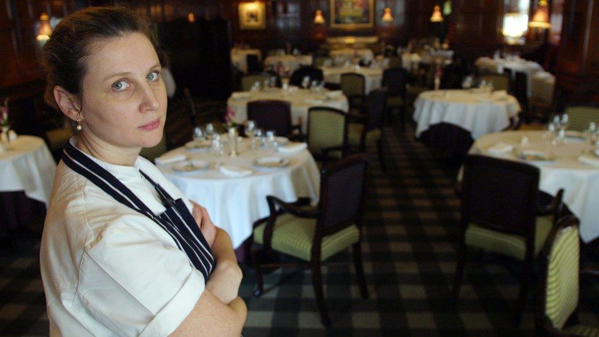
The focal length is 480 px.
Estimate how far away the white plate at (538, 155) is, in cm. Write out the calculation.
Endpoints: (518, 154), (555, 157)
Actual span ≈ 27.3 cm
Apparent span = √((555 - 518)² + (157 - 154)²) = 37 px
Depth = focal length · actual span / apparent span = 480 · 27.3 / 37 = 354.2 cm
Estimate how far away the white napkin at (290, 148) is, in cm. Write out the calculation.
Endpoints: (277, 148), (306, 147)
Actual span ≈ 23.6 cm
Apparent span = √((306 - 277)² + (148 - 147)²) = 29 px
Depth = focal length · actual span / apparent span = 480 · 23.6 / 29 = 390.6 cm
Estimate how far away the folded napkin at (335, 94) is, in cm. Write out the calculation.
Endpoints: (324, 95), (342, 93)
Actual span ≈ 24.4 cm
Apparent span = √((342 - 324)² + (95 - 93)²) = 18 px
Depth = focal length · actual span / apparent span = 480 · 24.4 / 18 = 650.7 cm
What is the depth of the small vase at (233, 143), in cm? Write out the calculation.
Endpoints: (232, 127), (234, 156)
Actual span ≈ 23.6 cm
Apparent span = √((234 - 232)² + (156 - 127)²) = 29 px
Depth = focal length · actual span / apparent span = 480 · 23.6 / 29 = 390.6 cm
